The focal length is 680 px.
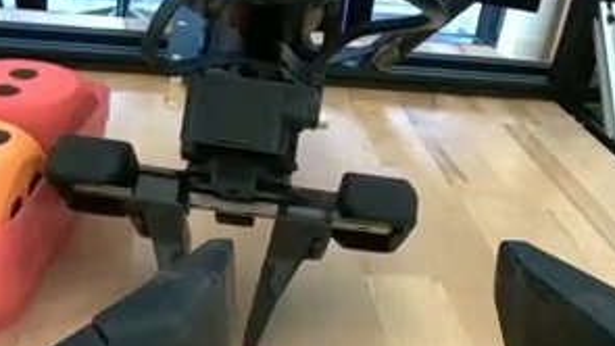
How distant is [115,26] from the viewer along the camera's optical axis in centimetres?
73.4

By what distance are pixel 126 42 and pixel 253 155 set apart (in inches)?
16.81

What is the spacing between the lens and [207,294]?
8.4cm

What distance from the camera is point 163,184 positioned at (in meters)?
0.337

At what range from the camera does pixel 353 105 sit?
2.183ft

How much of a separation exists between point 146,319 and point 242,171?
10.03 inches

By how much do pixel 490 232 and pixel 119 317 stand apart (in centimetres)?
44.2

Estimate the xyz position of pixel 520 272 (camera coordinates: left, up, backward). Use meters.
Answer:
(-0.030, -0.014, -0.097)

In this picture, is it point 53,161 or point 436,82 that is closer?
point 53,161

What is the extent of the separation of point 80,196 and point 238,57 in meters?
0.107

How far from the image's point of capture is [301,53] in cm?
34.8

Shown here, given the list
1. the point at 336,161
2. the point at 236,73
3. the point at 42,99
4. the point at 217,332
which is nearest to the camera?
the point at 217,332

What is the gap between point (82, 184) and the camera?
32.3 centimetres

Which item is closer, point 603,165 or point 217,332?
point 217,332

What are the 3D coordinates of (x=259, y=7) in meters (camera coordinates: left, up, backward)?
(0.024, 0.081, -0.329)

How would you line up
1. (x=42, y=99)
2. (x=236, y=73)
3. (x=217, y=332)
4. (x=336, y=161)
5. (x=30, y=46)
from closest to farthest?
(x=217, y=332), (x=236, y=73), (x=42, y=99), (x=336, y=161), (x=30, y=46)

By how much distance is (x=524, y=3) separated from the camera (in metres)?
1.062

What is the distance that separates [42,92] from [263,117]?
6.55 inches

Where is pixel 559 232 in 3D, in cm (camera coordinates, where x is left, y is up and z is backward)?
(-18.7, -4.4, -50.4)

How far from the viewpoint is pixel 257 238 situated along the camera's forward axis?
0.442 meters

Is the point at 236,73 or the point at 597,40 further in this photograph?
the point at 597,40

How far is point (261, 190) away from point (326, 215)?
0.035 m

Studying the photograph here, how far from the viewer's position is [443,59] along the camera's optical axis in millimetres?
763
